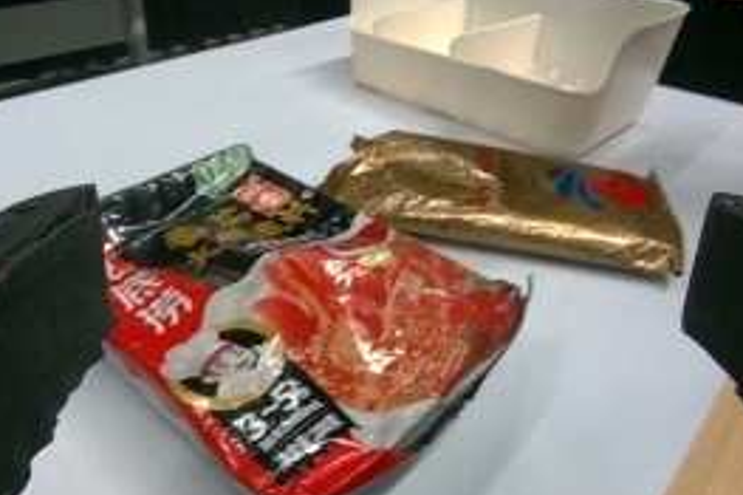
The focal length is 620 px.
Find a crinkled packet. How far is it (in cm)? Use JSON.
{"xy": [456, 190], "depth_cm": 34.0}
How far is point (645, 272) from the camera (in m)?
0.318
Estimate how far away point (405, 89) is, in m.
0.493
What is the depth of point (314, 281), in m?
0.245
